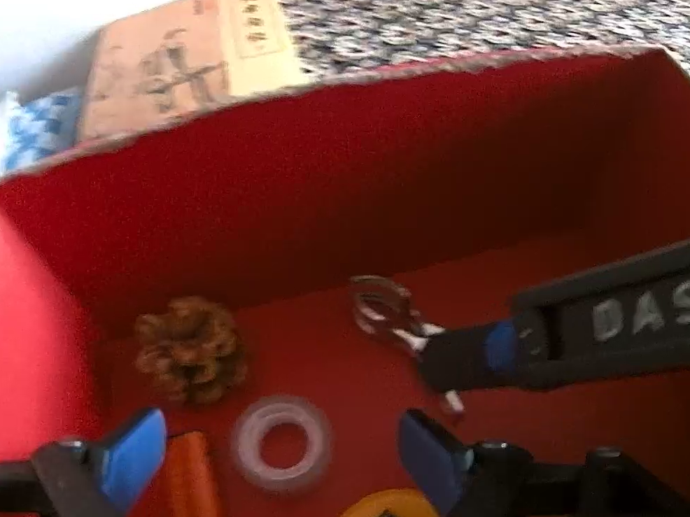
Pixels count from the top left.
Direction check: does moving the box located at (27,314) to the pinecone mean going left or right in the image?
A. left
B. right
B
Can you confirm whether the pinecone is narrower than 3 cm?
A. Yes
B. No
B
